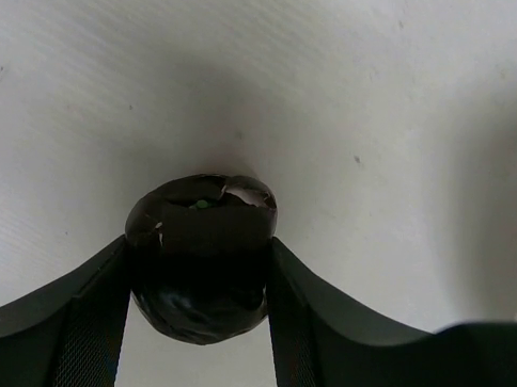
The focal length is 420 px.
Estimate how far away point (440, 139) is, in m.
0.15
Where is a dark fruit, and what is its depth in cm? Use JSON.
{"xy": [199, 230], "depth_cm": 12.1}
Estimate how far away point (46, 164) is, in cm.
16.9
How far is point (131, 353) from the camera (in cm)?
24.1
